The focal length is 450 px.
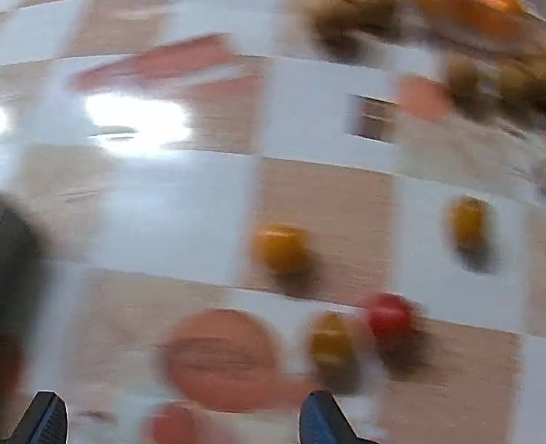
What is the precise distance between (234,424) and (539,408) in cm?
13.6

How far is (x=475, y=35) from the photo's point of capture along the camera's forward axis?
221 mm

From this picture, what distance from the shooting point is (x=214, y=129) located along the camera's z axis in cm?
21.5

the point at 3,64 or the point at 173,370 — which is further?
the point at 3,64

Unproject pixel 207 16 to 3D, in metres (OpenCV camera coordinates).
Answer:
(-0.034, -0.125, 0.249)

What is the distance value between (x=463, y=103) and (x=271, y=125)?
105 mm

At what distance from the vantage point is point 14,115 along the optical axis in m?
0.23

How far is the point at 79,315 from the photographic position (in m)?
0.18

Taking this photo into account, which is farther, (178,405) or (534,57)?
(534,57)

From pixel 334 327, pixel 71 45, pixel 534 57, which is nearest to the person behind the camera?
pixel 334 327

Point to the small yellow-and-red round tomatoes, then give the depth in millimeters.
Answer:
(390, 319), 160 millimeters

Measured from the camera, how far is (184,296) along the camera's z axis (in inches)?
7.19

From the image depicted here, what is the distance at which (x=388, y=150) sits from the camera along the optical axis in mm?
208

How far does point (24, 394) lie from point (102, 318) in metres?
0.05

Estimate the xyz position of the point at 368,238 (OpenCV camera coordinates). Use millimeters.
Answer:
(42, 6, 191)

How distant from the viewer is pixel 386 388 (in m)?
0.17

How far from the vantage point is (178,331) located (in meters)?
0.18

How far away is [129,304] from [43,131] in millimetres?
116
